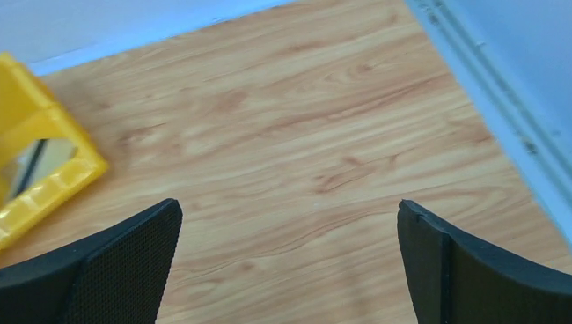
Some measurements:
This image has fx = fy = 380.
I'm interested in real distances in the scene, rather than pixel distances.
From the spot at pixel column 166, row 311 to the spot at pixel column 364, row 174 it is 21.5 centimeters.
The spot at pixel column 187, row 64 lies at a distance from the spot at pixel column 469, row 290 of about 45.8 centimeters.
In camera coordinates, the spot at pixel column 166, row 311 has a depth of 32.9 centimeters.
